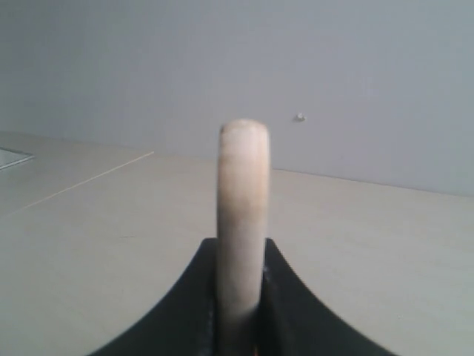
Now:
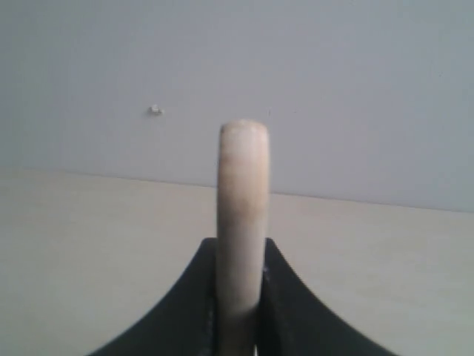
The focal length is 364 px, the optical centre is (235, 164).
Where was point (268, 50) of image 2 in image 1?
[393, 77]
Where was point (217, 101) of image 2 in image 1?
[350, 113]
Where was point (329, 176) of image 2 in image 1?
[437, 174]
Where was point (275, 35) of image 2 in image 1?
[399, 67]
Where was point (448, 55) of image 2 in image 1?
out of view
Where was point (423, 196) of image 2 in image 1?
out of view
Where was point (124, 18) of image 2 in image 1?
[291, 56]
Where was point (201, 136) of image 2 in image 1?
[335, 139]
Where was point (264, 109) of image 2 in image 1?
[386, 119]
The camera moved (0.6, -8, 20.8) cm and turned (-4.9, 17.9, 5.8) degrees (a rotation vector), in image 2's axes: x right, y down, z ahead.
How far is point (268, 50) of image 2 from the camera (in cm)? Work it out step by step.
In image 1: (393, 77)
Lens distortion: small
Without the rotation = (393, 77) rotated by (4.9, -17.9, -5.8) degrees = (262, 42)
Shift in y = 42 − 50 = -8 px, too small to triangulate
Estimated depth ≈ 43.0 cm
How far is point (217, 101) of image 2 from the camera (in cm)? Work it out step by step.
In image 1: (350, 113)
Lens distortion: small
Without the rotation = (350, 113) rotated by (4.9, -17.9, -5.8) degrees = (227, 78)
Shift in y = 78 − 101 = -23 px
Pixels from centre = 78 − 164 = -86 px
Depth = (focal length × move down − pixels from centre × move ahead) ÷ shift = (364 × (-8) − (-86) × 20.8) ÷ (-23) = (-2912 − (-1788.8)) ÷ (-23) = -1123.2 ÷ (-23) = 48.8 cm
